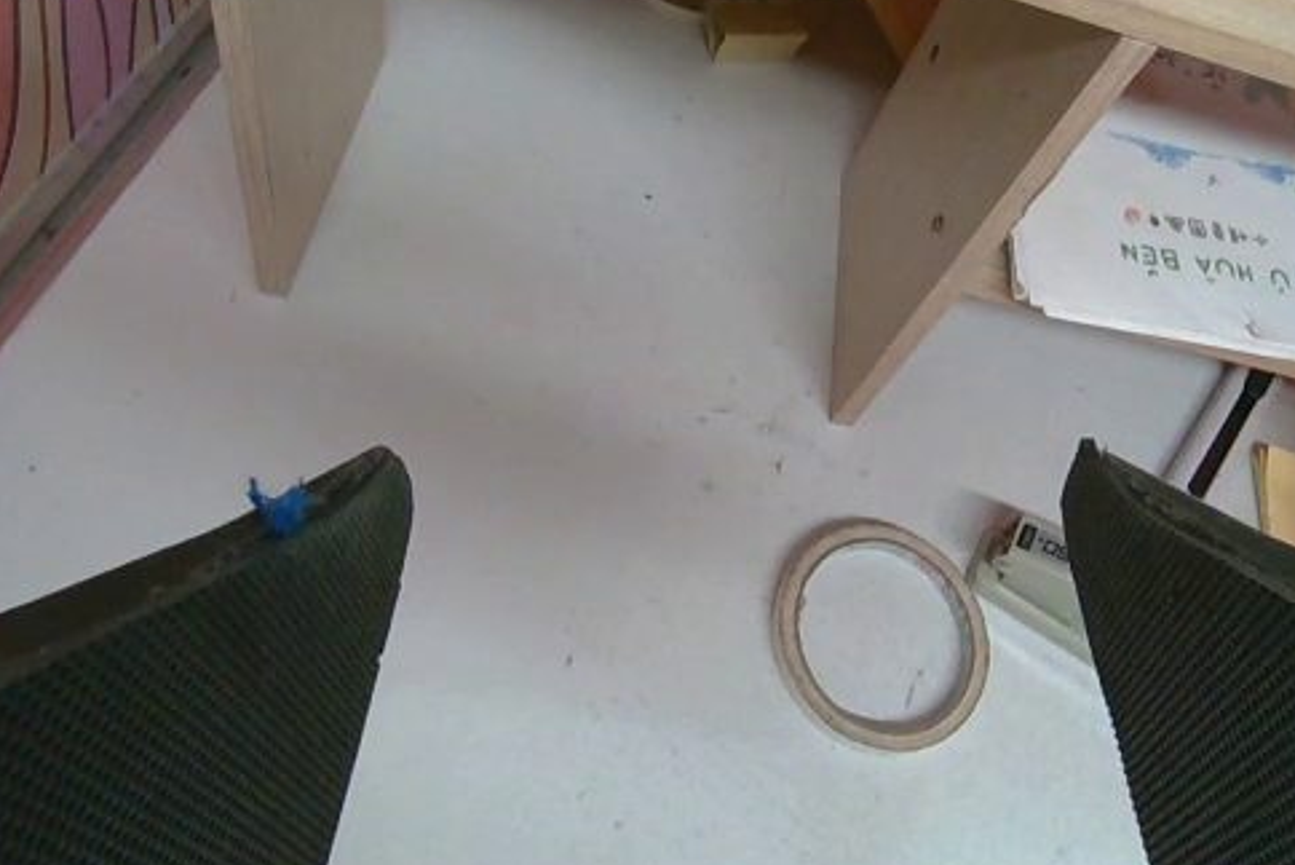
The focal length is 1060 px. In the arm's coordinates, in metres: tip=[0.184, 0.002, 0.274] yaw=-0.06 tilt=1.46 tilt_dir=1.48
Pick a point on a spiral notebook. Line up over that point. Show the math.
Spiral notebook: at (1237, 212)
Where the gripper would land: (520, 800)
Gap right in the image ≈ 0.250 m
Gap up in the image ≈ 0.213 m
Image right, in the arm's axes = (cos(yaw), sin(yaw)) = (cos(-0.06), sin(-0.06)) = (0.998, -0.060)
Image up, in the arm's axes = (-sin(yaw), cos(yaw)) = (0.060, 0.998)
Move = gap right · image right + gap up · image up = 0.250 · (0.998, -0.060) + 0.213 · (0.060, 0.998) = (0.262, 0.198) m
Target = tip + move = (0.184, 0.002) + (0.262, 0.198) = (0.446, 0.200) m
Distance to move = √(0.262² + 0.198²) = 0.328 m
Lined up to begin with (within 0.02 m)? 0.328 ≥ 0.02, so no
